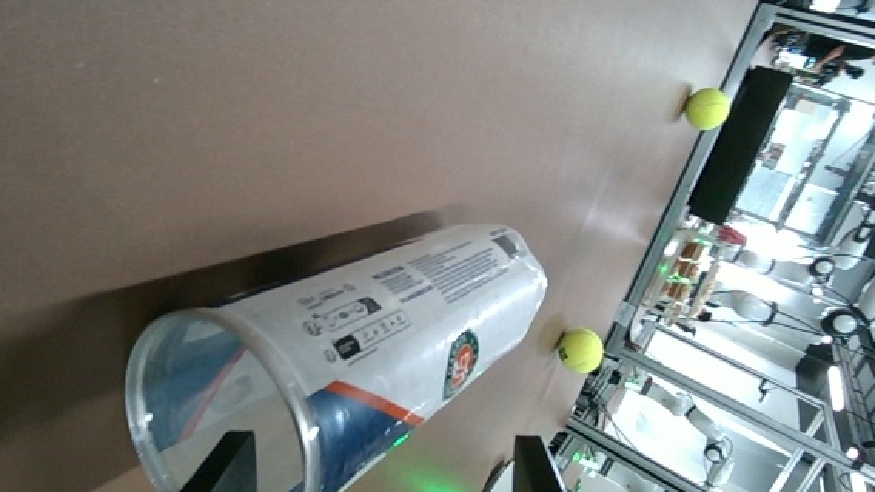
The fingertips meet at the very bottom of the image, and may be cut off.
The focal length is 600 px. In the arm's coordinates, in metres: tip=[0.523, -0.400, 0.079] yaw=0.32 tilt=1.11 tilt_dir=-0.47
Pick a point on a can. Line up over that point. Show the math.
Can: at (330, 363)
Where the gripper would land: (326, 442)
Gap right in the image ≈ 0.018 m
Gap up in the image ≈ 0.009 m
Image right, in the arm's axes = (cos(yaw), sin(yaw)) = (cos(0.32), sin(0.32)) = (0.949, 0.315)
Image up, in the arm's axes = (-sin(yaw), cos(yaw)) = (-0.315, 0.949)
Move = gap right · image right + gap up · image up = 0.018 · (0.949, 0.315) + 0.009 · (-0.315, 0.949) = (0.014, 0.014) m
Goal = tip + move = (0.523, -0.400) + (0.014, 0.014) = (0.537, -0.386) m
Length of the move = √(0.014² + 0.014²) = 0.01980 m
Already lined up (within 0.02 m)? 0.01980 < 0.02, so yes
